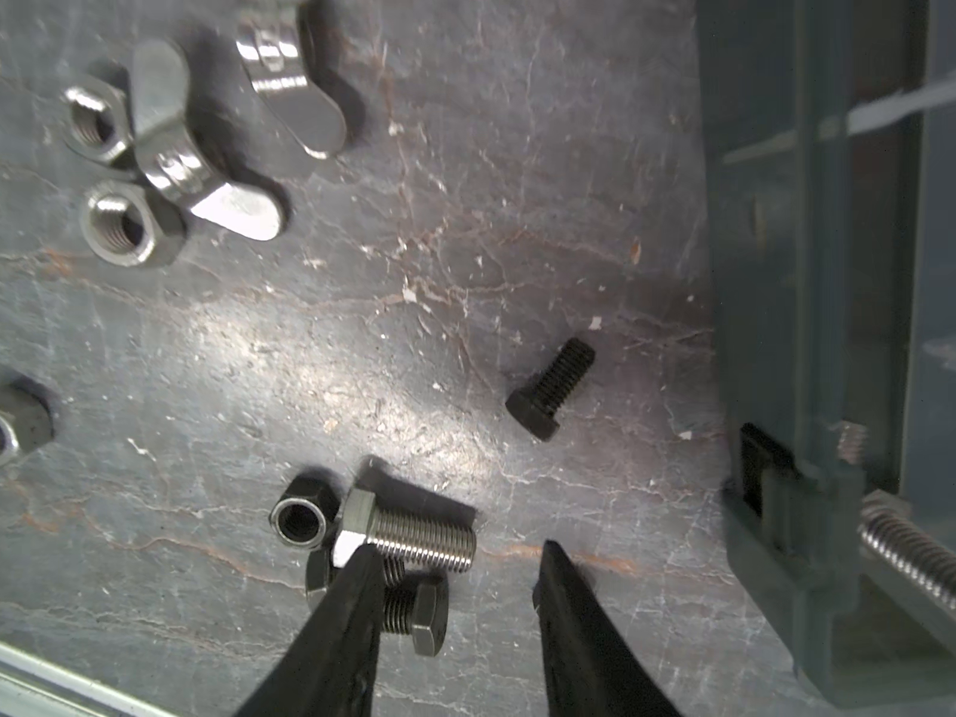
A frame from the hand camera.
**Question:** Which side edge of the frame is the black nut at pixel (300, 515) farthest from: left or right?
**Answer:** right

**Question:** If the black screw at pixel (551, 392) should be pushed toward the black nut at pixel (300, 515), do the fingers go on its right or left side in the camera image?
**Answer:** right

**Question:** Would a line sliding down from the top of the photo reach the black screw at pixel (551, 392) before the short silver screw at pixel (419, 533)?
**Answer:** yes

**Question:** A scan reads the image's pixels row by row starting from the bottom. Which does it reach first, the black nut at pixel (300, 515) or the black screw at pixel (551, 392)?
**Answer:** the black nut

